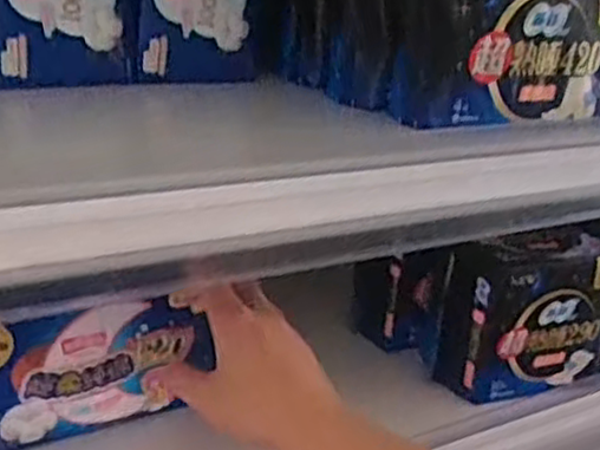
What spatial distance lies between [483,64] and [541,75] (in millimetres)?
45

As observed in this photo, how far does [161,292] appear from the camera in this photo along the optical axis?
1.751 ft

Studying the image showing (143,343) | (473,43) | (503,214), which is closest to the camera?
(473,43)

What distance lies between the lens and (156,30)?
21.93 inches

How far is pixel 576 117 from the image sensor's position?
0.546 metres

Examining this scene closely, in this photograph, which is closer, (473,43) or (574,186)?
(473,43)

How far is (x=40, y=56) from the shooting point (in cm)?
52.7

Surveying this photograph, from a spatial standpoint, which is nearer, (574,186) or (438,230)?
(574,186)

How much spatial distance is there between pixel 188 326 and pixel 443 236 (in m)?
0.199

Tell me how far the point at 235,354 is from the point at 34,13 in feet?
0.755

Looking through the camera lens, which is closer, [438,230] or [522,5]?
[522,5]

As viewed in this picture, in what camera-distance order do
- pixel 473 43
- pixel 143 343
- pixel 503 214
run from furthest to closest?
pixel 503 214
pixel 143 343
pixel 473 43

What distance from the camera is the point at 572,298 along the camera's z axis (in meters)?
0.586

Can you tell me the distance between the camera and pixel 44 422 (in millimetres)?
516

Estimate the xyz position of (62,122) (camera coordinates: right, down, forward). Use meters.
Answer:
(-0.146, -0.063, 0.543)

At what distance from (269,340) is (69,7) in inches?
9.05

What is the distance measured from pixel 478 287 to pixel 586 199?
0.094m

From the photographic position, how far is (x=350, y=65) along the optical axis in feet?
1.841

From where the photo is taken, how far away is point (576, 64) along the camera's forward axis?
0.525 metres

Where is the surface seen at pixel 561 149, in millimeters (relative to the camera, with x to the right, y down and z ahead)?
(172, -50, 547)

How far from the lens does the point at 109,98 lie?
55.8cm

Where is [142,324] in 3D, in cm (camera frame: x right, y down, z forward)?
(-9.7, 6.2, 53.0)

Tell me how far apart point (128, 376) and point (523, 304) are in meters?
0.267
